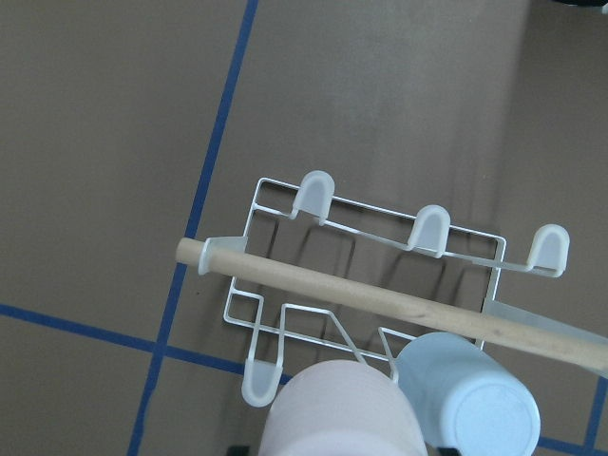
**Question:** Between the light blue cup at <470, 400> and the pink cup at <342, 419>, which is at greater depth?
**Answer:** The light blue cup

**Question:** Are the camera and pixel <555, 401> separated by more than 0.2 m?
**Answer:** Yes

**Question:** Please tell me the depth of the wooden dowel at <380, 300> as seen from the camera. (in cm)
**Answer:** 22.7 cm

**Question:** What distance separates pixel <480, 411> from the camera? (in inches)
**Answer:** 9.4 in

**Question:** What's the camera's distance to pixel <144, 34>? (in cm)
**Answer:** 40.7 cm

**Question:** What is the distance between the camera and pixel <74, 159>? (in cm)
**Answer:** 40.3 cm

